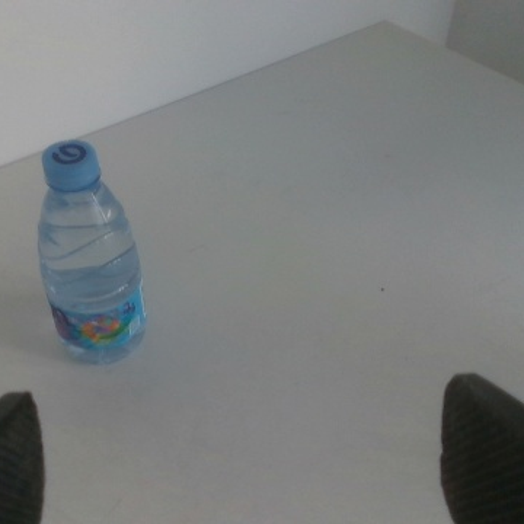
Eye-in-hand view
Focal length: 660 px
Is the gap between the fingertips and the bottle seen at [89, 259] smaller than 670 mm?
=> Yes.
